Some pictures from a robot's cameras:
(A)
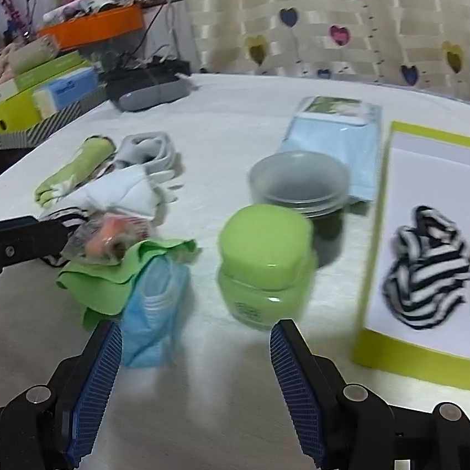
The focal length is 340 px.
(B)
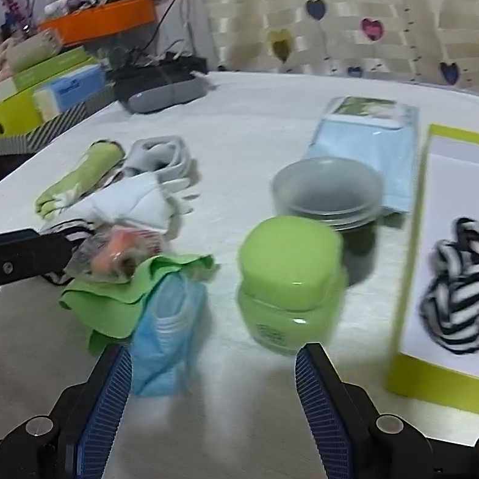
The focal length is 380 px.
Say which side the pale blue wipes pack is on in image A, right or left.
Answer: Right
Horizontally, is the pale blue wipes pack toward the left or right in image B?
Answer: Right
